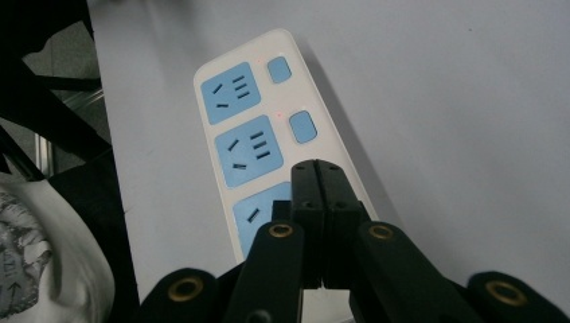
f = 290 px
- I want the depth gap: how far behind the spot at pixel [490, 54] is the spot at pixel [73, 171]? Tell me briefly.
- Roughly 20.6 cm farther from the camera.
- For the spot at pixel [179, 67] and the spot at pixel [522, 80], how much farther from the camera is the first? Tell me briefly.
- Close to 8.2 cm.
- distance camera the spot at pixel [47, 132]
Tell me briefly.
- About 45.5 cm from the camera.
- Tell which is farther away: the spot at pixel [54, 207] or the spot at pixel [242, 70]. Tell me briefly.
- The spot at pixel [54, 207] is further away.
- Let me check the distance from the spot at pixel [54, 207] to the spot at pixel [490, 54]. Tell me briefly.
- Close to 42.9 cm.
